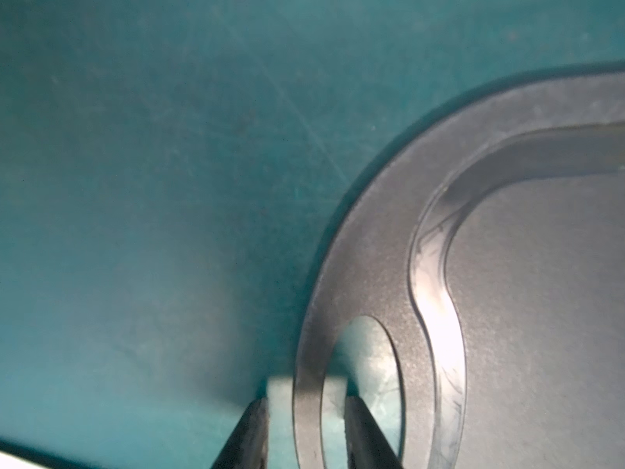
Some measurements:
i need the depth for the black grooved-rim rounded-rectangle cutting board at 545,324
The range from the camera to the black grooved-rim rounded-rectangle cutting board at 545,324 is 7.5 centimetres.
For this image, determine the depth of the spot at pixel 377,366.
In this image, the depth of the spot at pixel 377,366 is roughly 8.0 centimetres.
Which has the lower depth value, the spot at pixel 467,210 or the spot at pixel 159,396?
Weighing the spot at pixel 467,210 against the spot at pixel 159,396 for camera distance, the nearer is the spot at pixel 467,210.
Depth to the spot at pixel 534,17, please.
Seen from the camera, the spot at pixel 534,17 lies at a depth of 5.5 centimetres.
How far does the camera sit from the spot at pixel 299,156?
Relative to the camera, the spot at pixel 299,156 sits at a depth of 6.3 centimetres.
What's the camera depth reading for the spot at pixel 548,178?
The spot at pixel 548,178 lies at roughly 6.4 centimetres from the camera.
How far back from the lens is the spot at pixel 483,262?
From where the picture was taken, the spot at pixel 483,262 is about 7.0 centimetres away.
